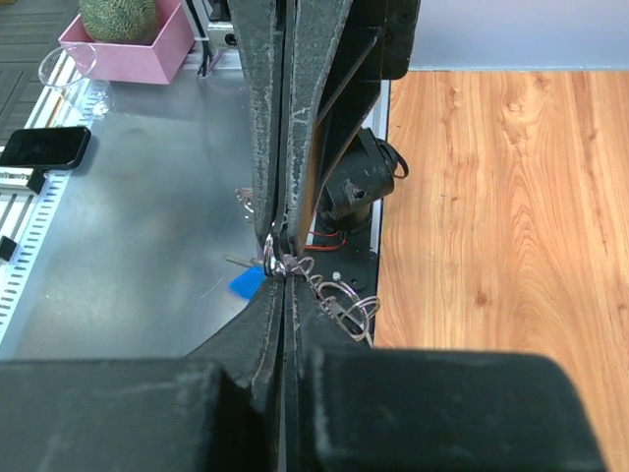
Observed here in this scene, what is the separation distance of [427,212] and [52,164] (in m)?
0.550

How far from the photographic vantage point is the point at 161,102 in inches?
26.05

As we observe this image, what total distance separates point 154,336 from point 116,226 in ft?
0.574

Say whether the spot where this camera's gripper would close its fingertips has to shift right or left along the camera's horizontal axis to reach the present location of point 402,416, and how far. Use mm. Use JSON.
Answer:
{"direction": "right", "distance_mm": 23}

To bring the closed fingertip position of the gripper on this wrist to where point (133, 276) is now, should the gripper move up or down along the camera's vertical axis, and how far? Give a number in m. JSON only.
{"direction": "down", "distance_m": 0.036}

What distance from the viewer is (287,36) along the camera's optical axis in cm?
10.8

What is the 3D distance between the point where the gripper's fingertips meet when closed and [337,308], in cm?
35.0

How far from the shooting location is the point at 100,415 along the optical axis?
0.030 m

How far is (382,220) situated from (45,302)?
1.495 feet

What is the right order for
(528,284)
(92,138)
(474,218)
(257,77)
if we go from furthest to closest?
(92,138)
(474,218)
(528,284)
(257,77)

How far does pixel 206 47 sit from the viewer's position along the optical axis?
677mm

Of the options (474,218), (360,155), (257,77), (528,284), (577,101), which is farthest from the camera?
(577,101)

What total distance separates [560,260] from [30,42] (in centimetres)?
256.2

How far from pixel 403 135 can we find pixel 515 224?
18.6 centimetres

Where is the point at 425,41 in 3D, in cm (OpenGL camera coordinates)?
(16.7, 29.6, -65.1)

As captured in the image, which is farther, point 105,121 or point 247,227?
point 105,121

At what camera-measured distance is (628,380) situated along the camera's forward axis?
17.40 inches

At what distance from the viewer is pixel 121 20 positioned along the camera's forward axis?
61.5 centimetres

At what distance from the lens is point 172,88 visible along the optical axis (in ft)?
2.209

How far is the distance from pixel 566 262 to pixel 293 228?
0.481 m

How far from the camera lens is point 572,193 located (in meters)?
0.532

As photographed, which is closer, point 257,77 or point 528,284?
point 257,77

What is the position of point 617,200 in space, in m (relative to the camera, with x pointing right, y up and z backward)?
(0.359, 0.043, -0.524)

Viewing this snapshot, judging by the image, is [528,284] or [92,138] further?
[92,138]

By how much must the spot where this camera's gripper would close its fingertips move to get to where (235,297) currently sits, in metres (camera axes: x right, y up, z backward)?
(-0.081, -0.058, -0.364)

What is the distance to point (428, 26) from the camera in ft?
2.066

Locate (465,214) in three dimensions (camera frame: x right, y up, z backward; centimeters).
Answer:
(18.5, 2.6, -53.4)
